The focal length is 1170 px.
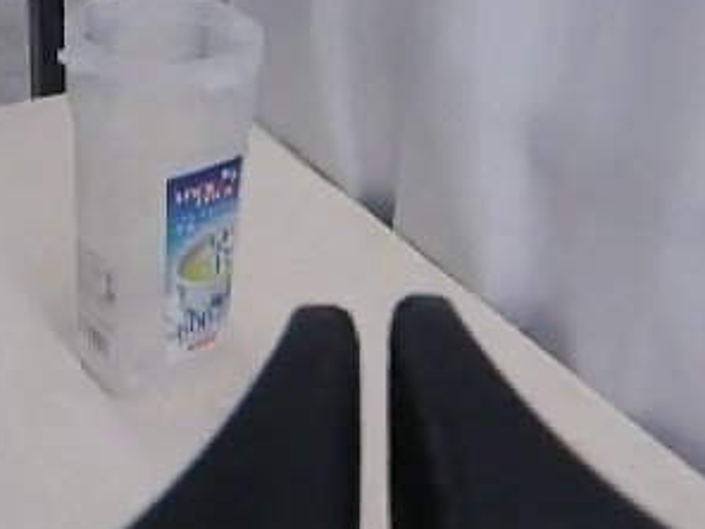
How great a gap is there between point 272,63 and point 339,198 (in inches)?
4.33

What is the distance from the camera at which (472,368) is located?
10.5cm

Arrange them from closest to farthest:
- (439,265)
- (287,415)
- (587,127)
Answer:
1. (287,415)
2. (587,127)
3. (439,265)

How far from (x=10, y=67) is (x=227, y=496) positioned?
2.778 metres

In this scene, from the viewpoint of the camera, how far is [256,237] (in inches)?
26.87

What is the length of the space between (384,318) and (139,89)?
21.9cm

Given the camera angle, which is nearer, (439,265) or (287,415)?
(287,415)

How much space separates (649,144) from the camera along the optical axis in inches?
21.44

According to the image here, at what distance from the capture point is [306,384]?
105 millimetres

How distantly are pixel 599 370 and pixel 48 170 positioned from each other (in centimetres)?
34.6

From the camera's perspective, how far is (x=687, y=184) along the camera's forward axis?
53.1 cm

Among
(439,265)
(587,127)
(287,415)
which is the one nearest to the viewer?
(287,415)

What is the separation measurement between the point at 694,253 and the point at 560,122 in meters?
0.097

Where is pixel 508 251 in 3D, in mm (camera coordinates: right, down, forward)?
(84, -7, 638)

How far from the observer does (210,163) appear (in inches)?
19.51

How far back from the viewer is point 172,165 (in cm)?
48.6

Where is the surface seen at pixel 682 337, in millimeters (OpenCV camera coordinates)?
(153, 33, 558)

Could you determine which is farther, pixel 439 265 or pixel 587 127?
pixel 439 265

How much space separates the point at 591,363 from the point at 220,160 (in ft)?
0.768

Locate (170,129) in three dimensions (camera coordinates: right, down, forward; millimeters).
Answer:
(-75, -55, 477)

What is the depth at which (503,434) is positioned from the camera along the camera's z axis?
9.2 cm

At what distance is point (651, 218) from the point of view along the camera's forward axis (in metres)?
0.555
